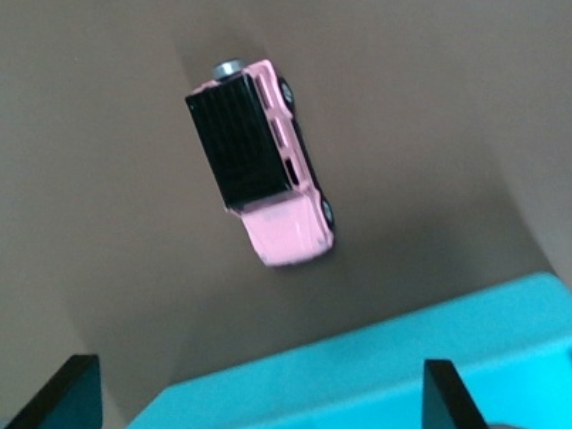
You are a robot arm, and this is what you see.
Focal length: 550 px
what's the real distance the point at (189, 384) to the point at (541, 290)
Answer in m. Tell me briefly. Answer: Roughly 0.254 m in a straight line.
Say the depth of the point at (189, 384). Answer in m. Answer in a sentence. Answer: That's 0.418 m.
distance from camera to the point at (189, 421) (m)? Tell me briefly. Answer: Looks like 0.349 m.
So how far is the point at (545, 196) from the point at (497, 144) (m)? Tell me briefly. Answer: ~0.044 m
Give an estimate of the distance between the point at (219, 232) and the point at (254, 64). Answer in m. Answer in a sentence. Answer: I'd say 0.125 m.
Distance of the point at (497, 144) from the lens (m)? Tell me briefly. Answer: 0.330 m.
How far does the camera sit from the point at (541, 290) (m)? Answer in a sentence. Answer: Its depth is about 0.317 m.
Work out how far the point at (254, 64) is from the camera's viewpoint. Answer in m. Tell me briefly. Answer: 0.325 m.
